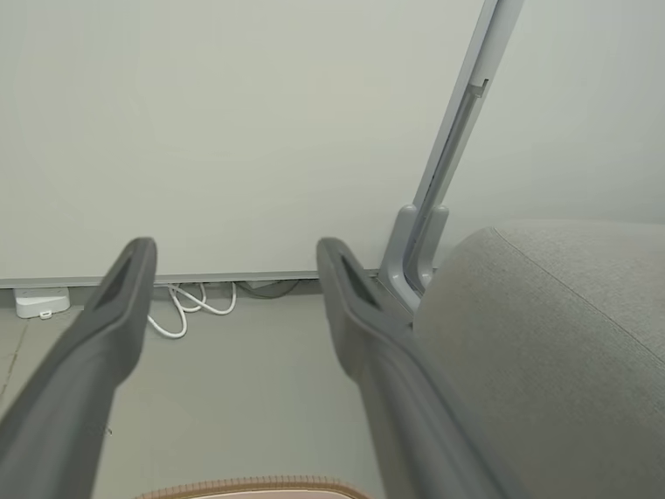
Seen from the camera, the spot at pixel <431, 203> lies at a depth of 947 millimetres.
A string stretched from the spot at pixel <198, 377> to the spot at pixel <80, 110> would measure 473 millimetres.
The nearer to the camera, of the spot at pixel <198, 377> and the spot at pixel <139, 460>, is the spot at pixel <139, 460>.
Along the camera's viewing axis, the spot at pixel <587, 329> is 512 millimetres out.
The distance between the lens and the spot at pixel <633, 78> is 938 millimetres.
The actual distance between the spot at pixel <139, 460> and the spot at pixel <633, 78> is close to 1146 millimetres.
Along the camera's viewing axis, the spot at pixel <130, 429> is 592 millimetres out.
The spot at pixel <80, 110> lies at roughly 567 millimetres from the camera.
